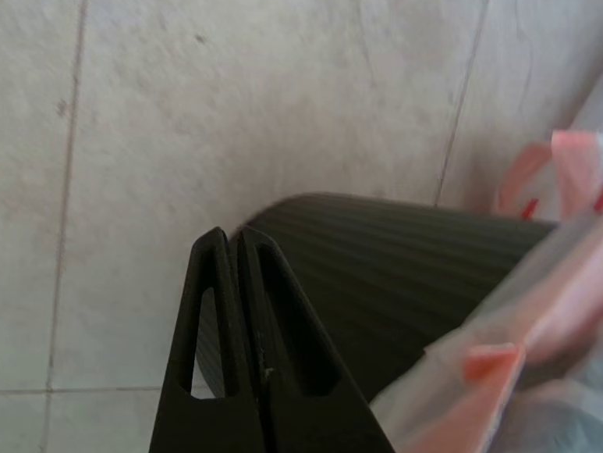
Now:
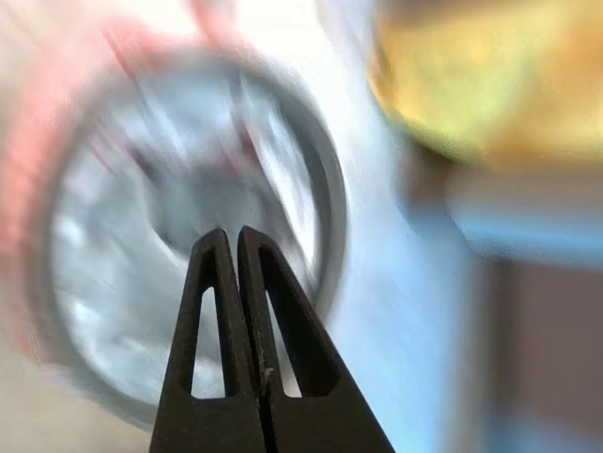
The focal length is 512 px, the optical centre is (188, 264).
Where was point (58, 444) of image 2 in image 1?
out of view
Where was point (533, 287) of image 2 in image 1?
out of view
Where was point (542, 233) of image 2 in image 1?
out of view
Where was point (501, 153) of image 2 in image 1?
out of view
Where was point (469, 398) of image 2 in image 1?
out of view
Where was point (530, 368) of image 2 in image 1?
out of view
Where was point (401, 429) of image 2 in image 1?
out of view
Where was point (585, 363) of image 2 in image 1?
out of view
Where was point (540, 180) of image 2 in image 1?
out of view
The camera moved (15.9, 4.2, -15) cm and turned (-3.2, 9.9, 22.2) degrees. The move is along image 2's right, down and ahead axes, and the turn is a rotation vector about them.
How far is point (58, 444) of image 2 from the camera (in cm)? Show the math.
Same point in image 1: out of view, so can't triangulate
Depth ≈ 62.8 cm
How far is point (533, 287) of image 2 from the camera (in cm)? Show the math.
Same point in image 1: out of view, so can't triangulate
Depth ≈ 114.3 cm
